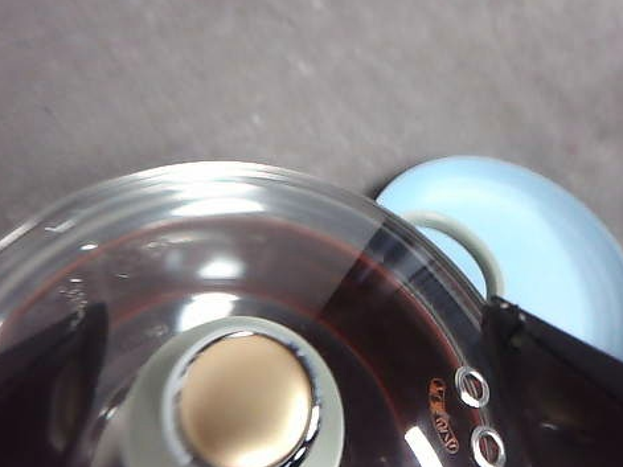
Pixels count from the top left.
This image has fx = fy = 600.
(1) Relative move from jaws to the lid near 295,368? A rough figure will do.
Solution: left by 0 cm / down by 4 cm / forward by 4 cm
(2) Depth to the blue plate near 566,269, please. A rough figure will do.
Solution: 45 cm
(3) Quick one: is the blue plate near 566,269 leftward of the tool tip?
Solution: no
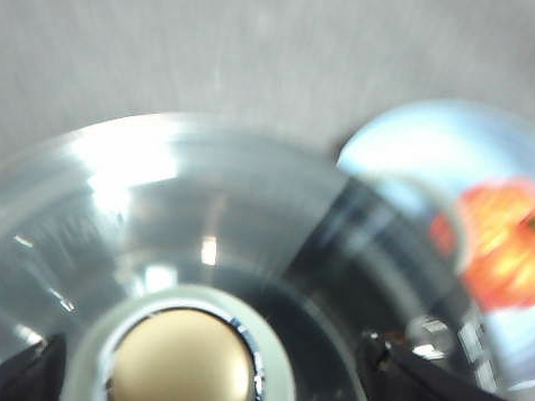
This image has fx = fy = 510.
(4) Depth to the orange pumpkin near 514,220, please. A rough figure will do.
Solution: 32 cm
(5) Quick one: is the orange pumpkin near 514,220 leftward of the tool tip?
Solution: no
